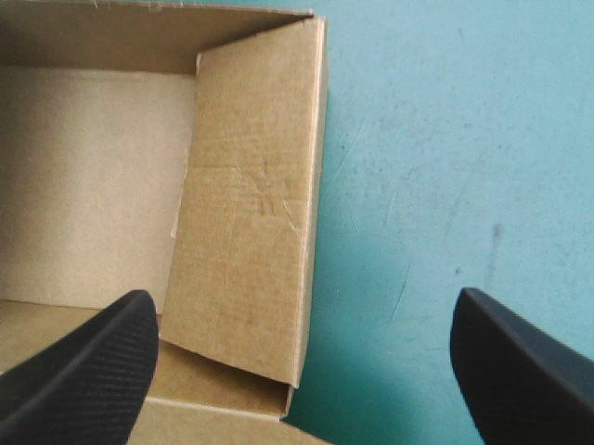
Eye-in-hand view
**Question:** How far are the fingers' ends from the box at pixel (161, 125)? In m, please. A rough figure will do. Format: JSON
**Answer:** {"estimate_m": 0.25}

